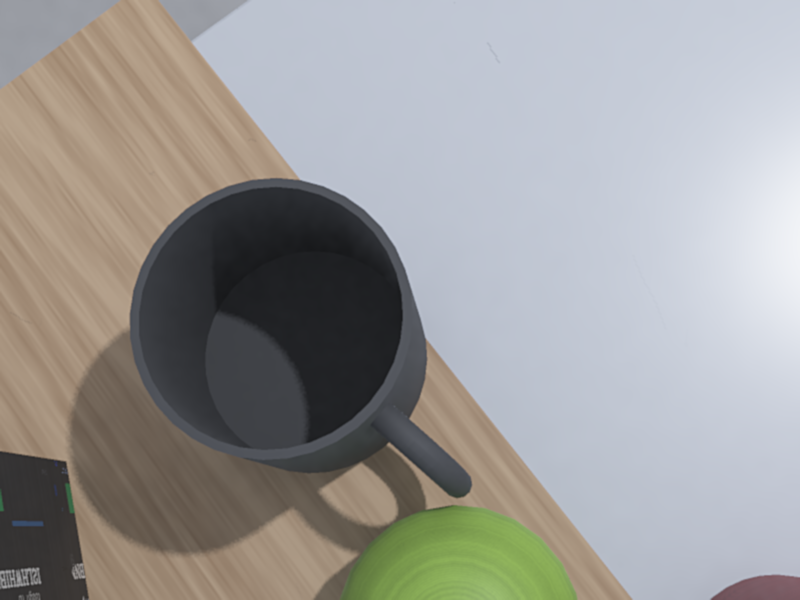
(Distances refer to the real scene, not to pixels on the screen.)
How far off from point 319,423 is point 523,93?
15.6 centimetres

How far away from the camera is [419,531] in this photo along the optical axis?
38.4 centimetres

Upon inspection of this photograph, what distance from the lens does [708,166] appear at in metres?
0.463

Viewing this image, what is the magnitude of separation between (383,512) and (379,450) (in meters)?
0.024

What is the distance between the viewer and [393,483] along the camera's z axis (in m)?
0.448

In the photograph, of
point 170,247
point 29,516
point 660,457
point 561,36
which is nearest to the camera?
point 170,247

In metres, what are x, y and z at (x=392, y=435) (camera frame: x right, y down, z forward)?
(-0.002, 0.043, 0.370)

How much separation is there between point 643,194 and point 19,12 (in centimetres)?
40.1

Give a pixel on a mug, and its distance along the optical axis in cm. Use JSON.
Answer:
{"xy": [285, 332], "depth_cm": 45.8}

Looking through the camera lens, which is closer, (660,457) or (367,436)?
(367,436)

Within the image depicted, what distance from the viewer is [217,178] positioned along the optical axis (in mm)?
476

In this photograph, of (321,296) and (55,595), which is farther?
(321,296)

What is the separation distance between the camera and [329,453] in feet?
1.248

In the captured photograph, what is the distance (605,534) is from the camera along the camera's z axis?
0.439m

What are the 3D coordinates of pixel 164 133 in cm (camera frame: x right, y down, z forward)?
(-9.7, -6.9, 48.2)

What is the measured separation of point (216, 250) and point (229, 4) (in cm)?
44.7

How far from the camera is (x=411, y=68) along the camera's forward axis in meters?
0.480

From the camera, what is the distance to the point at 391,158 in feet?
1.553
